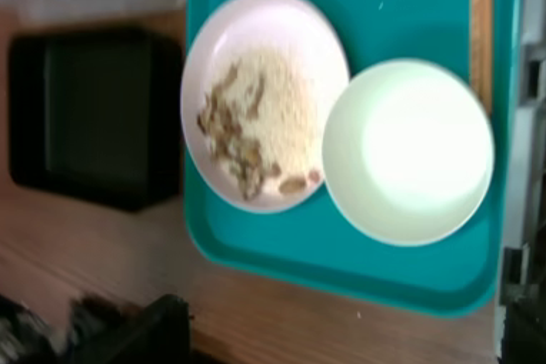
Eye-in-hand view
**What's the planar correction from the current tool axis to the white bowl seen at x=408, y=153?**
Move 44 mm right and 70 mm down.

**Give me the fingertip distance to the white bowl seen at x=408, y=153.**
My estimate: 248 mm.

